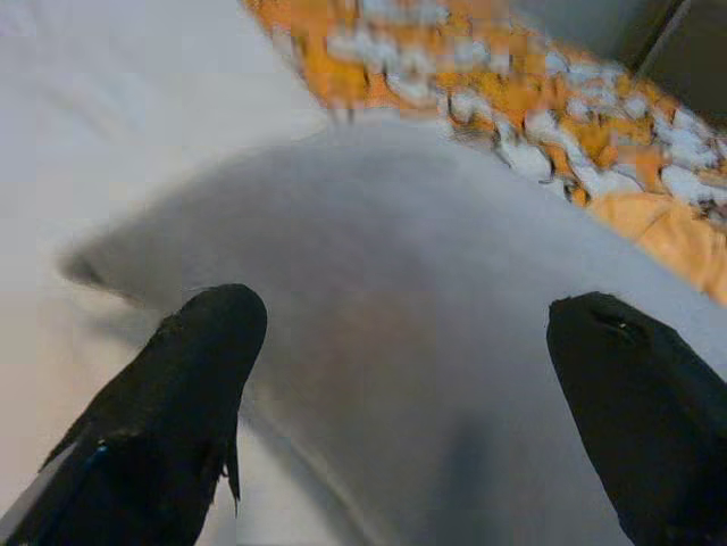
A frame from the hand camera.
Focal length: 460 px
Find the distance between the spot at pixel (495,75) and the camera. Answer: 0.762 m
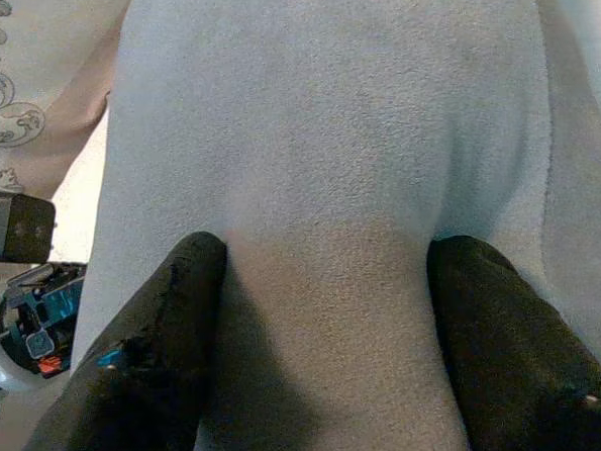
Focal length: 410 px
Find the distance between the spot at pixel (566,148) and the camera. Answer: 0.102 m
